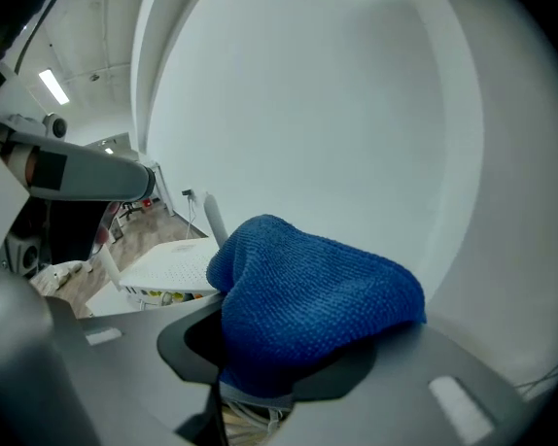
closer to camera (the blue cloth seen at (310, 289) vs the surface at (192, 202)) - The blue cloth seen at (310, 289)
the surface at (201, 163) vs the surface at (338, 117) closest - The surface at (338, 117)
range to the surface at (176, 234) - 48.1 in
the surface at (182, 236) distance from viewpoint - 46.1 in
